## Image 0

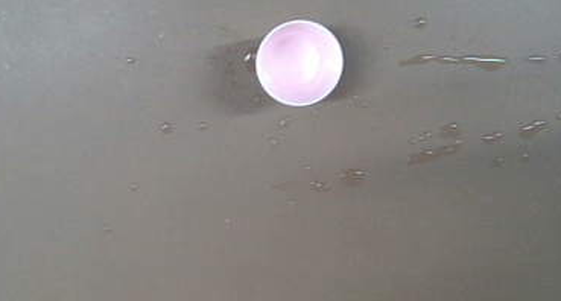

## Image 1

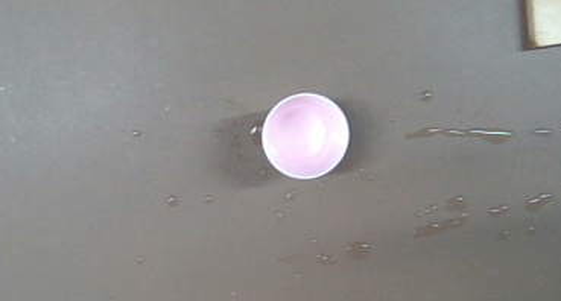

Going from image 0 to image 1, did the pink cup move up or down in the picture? down
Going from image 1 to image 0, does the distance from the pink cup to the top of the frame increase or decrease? decrease
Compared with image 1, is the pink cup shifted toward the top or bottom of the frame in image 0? top
